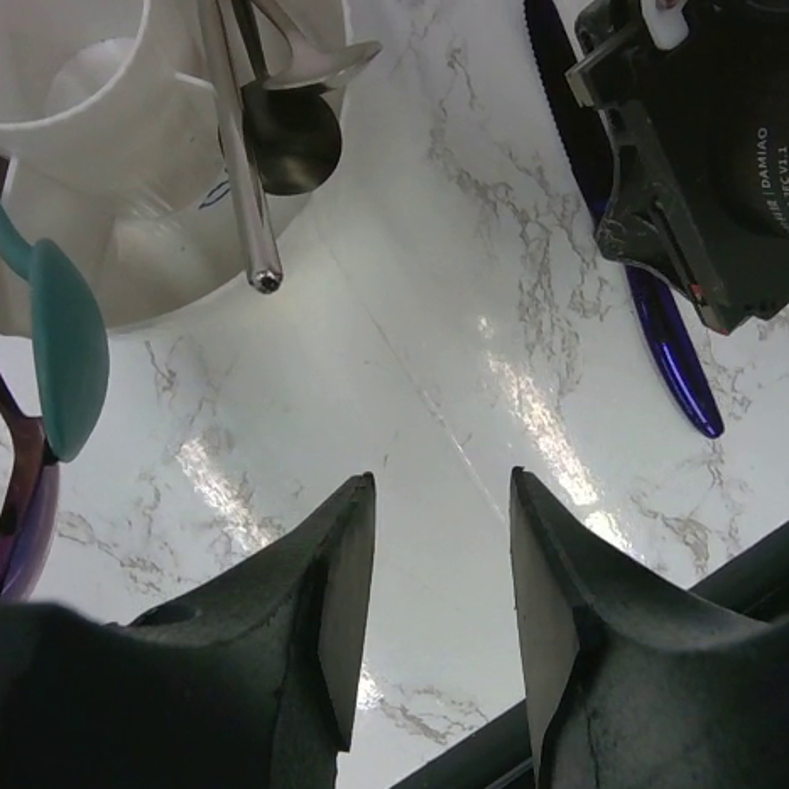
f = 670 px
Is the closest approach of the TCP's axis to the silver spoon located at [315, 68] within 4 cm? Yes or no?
no
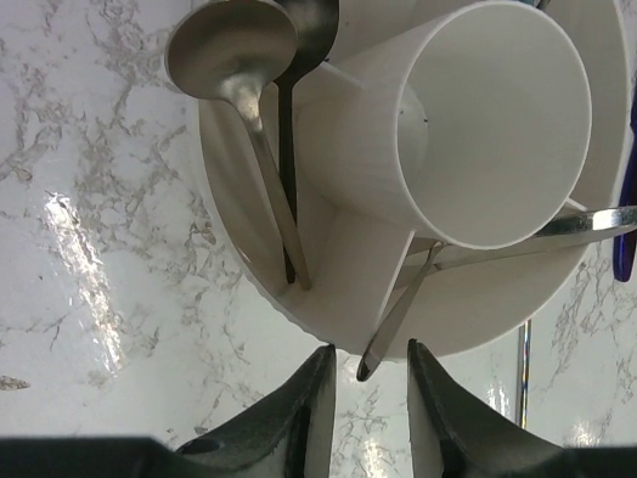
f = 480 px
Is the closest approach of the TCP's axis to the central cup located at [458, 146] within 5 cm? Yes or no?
yes
